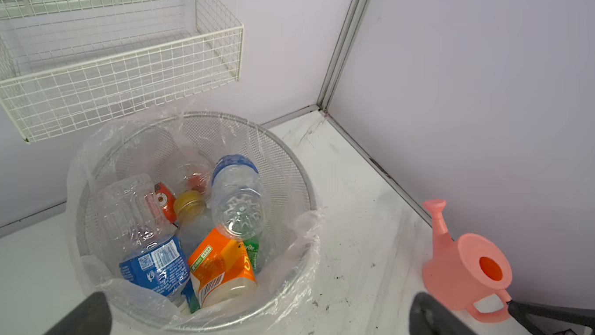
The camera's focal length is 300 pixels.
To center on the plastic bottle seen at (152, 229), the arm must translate left.
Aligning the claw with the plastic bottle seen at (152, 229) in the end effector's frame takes 13.1 centimeters to the left and 16.3 centimeters down.
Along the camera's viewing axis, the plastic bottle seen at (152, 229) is 36.1 centimeters out.
